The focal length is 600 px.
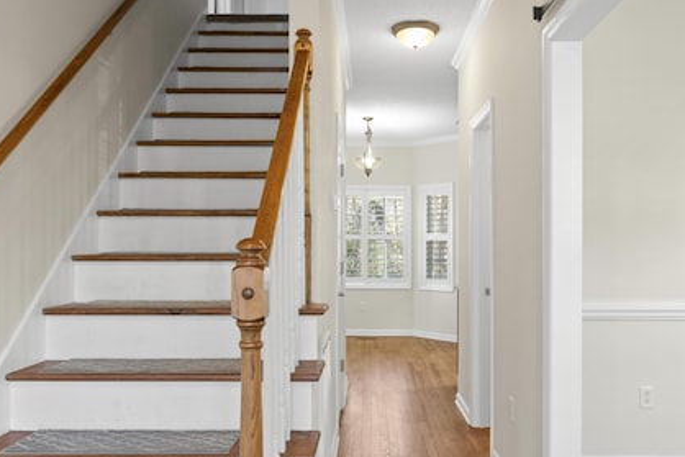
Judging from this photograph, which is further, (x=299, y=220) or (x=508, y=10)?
(x=508, y=10)

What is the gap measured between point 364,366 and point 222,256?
428 centimetres

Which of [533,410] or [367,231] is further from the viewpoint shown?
[367,231]

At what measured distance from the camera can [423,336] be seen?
850cm

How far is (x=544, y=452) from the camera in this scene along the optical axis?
2.41 meters

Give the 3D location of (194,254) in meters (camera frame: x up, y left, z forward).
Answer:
(-0.11, 0.63, 2.60)

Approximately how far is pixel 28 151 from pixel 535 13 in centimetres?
201

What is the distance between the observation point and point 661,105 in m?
3.35

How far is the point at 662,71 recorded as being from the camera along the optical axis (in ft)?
11.0

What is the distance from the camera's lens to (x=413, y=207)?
8.79 metres

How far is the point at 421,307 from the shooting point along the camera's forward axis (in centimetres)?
860

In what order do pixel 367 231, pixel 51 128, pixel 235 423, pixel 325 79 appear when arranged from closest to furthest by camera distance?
pixel 235 423 < pixel 51 128 < pixel 325 79 < pixel 367 231

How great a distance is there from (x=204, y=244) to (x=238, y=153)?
2.04 feet

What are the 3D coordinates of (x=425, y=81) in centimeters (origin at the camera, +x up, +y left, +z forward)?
(134, -76, 551)

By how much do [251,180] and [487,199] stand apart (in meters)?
2.05

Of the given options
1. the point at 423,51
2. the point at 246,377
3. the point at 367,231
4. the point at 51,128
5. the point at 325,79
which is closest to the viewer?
the point at 246,377

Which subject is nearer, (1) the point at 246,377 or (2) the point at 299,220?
(1) the point at 246,377

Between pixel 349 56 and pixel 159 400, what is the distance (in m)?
3.52

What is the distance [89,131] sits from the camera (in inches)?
106

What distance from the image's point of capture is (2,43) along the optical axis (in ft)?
6.84

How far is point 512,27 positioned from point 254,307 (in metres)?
2.45

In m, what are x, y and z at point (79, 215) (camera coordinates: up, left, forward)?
(0.05, 1.11, 2.62)

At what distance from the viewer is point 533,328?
2.66 meters
